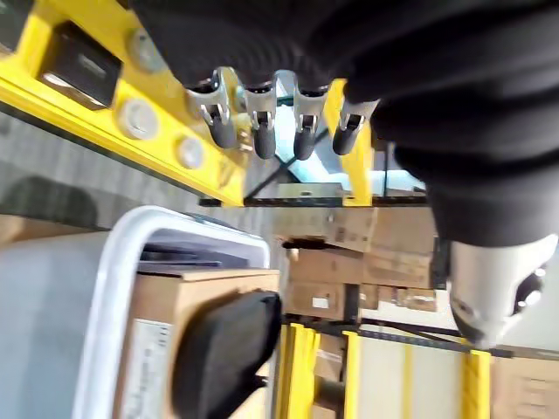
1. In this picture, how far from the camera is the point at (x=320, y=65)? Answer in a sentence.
Its depth is about 6.0 cm.
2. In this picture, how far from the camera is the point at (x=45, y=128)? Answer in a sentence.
Its depth is about 65.6 cm.
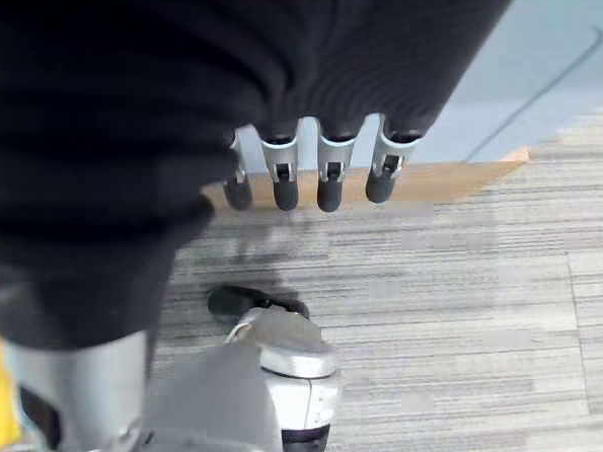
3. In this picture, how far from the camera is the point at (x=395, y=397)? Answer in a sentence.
Its depth is about 59.6 cm.
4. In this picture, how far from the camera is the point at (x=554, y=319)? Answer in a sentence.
Its depth is about 64.0 cm.
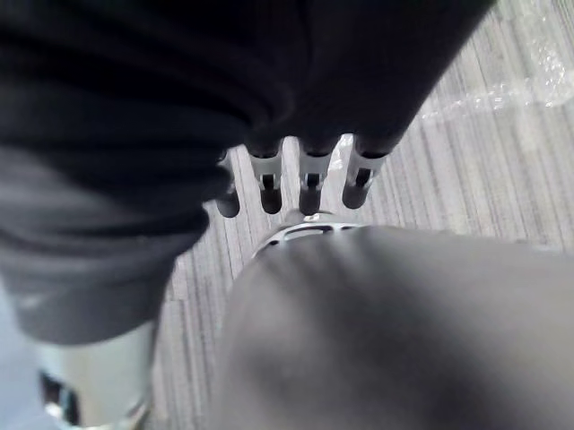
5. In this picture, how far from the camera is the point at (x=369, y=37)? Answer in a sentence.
Its depth is about 6.0 cm.
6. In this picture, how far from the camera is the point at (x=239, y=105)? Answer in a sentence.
Its depth is about 6.5 cm.
